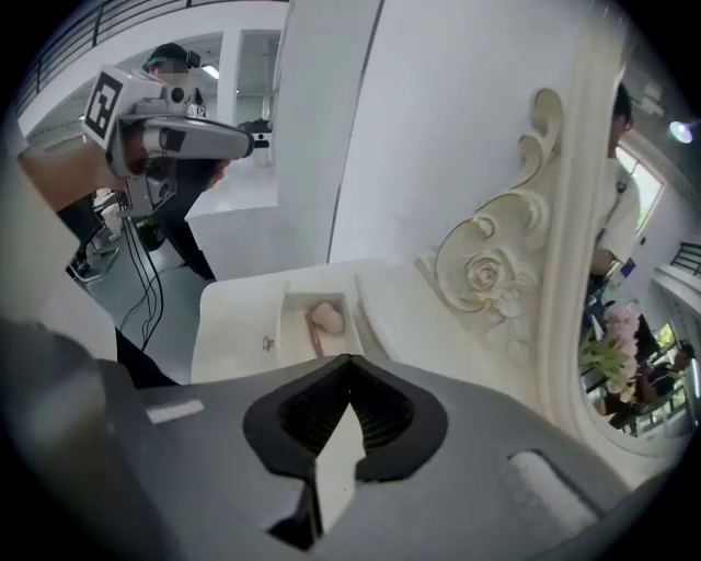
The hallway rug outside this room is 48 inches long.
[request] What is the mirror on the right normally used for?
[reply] Looking at your reflection
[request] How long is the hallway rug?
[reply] 48 inches
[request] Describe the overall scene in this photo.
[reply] A gripper with dark jaws is held in front of a cream-white dressing table with ornate carving and a mirror. On the left, a person holds another handheld gripper device with a square black-and-white marker on it. The mirror reflects a person, some flowers and parts of the bright room.
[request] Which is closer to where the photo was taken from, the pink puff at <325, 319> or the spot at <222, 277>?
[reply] the pink puff at <325, 319>
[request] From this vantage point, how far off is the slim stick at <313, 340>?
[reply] ~265 mm
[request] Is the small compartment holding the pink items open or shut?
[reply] It is open, with its contents visible.
